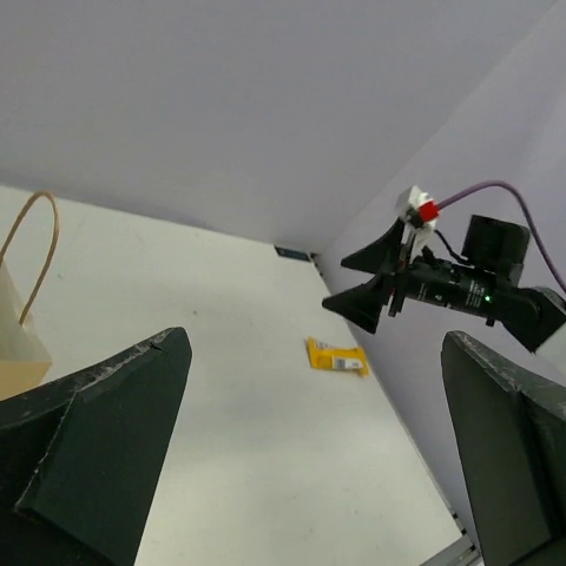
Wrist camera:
Ignoring sideways offset, the bag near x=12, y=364 is ahead of the fingertips along the gripper's axis by 7.8 centimetres.
The off-center distance of the bag from the gripper centerline is 21.7 centimetres left.
